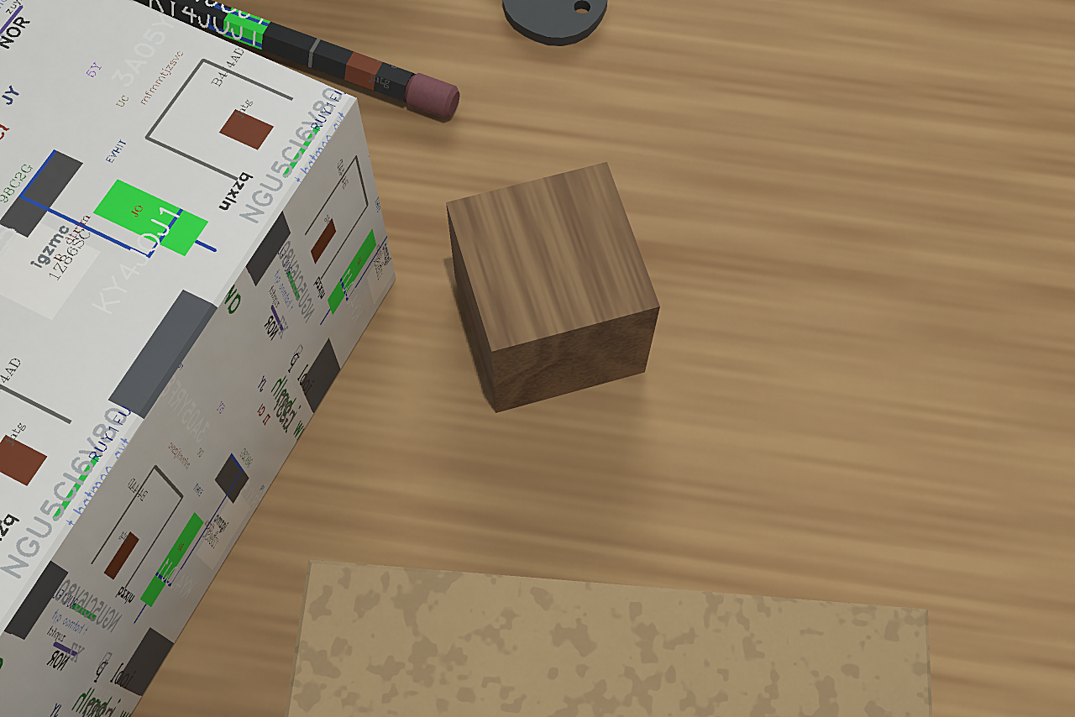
The z-distance from the camera to the cube @ (x=553, y=285) is 9.4 inches.
The vector from the surface at (x=230, y=452) to the surface at (x=700, y=411) has a length of 3.8 inches.
The distance from the camera to the surface at (x=133, y=447) is 7.5 inches.
The distance between the lens and the surface at (x=230, y=452) is 9.0 inches.
Ranking the surface at (x=409, y=251) and the surface at (x=286, y=106) by depth, the farther comes out as the surface at (x=409, y=251).
